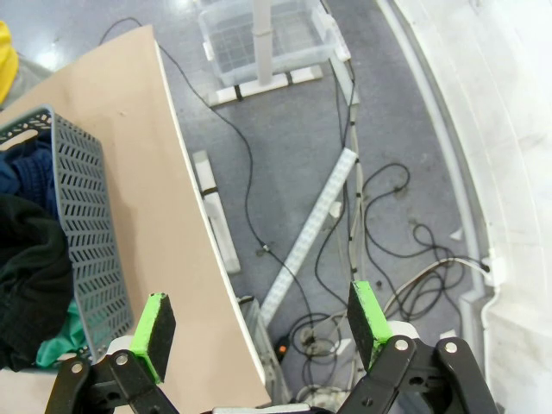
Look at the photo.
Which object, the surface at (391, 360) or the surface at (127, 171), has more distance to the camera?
I'd go with the surface at (127, 171).
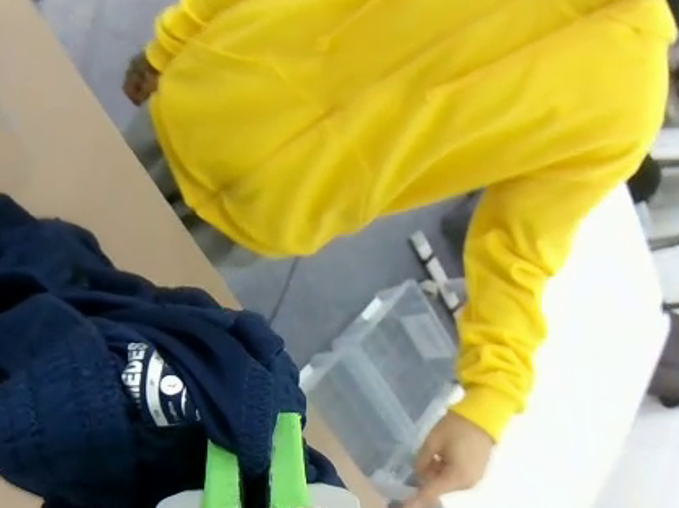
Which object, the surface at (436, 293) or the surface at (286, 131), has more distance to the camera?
I'd go with the surface at (436, 293).
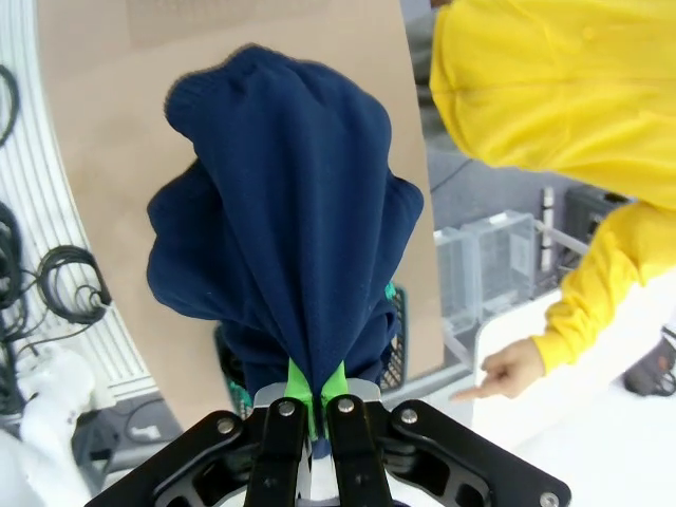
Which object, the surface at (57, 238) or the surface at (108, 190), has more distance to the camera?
I'd go with the surface at (57, 238).
